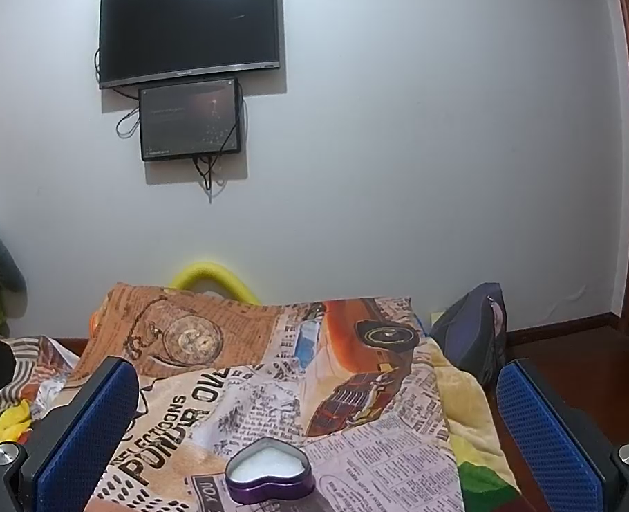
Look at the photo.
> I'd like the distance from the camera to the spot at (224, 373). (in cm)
67.2 cm
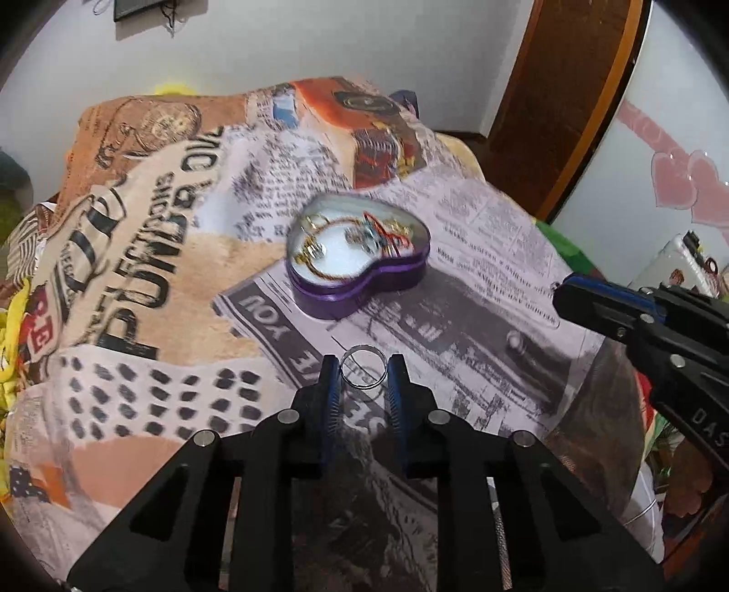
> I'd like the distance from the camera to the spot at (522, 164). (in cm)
157.1 cm
